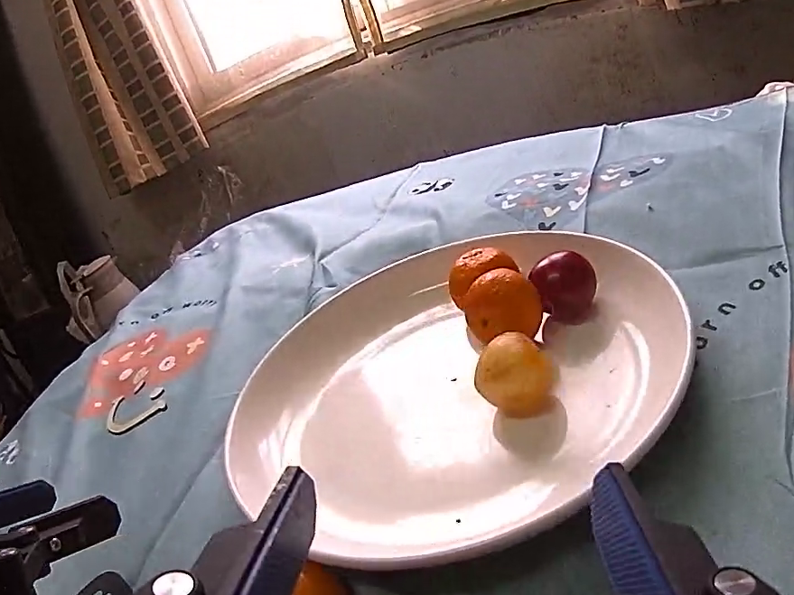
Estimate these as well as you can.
Is the dark red fruit @ x=563, y=277 too wide to fit between gripper fingers that open to 3 in? Format: JSON

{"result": false}

To get the dark red fruit @ x=563, y=277 onto the white plate @ x=367, y=395, is the required image direction down or up? Format: JSON

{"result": "down"}

Horizontal direction for moving the white plate @ x=367, y=395 to the dark red fruit @ x=563, y=277? (left/right)
Format: JSON

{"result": "right"}

